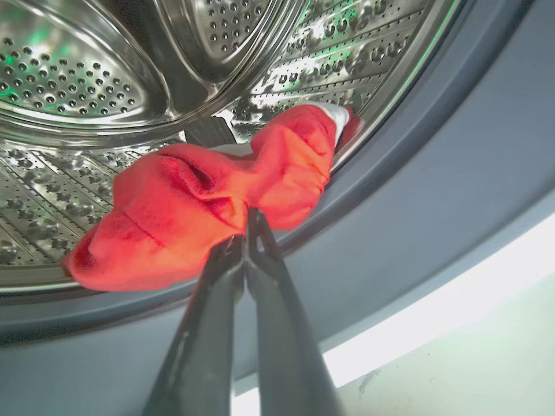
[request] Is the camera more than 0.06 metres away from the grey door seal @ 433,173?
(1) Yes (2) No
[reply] (1)
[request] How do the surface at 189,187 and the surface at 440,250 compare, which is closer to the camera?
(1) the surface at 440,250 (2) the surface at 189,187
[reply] (2)
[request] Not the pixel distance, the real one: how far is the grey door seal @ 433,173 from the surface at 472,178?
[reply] 0.017 metres.
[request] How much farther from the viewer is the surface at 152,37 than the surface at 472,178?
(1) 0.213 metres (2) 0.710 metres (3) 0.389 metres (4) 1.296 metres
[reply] (1)
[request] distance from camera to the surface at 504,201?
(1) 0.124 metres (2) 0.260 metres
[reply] (1)
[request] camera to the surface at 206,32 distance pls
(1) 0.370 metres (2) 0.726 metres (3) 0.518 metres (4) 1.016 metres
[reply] (1)
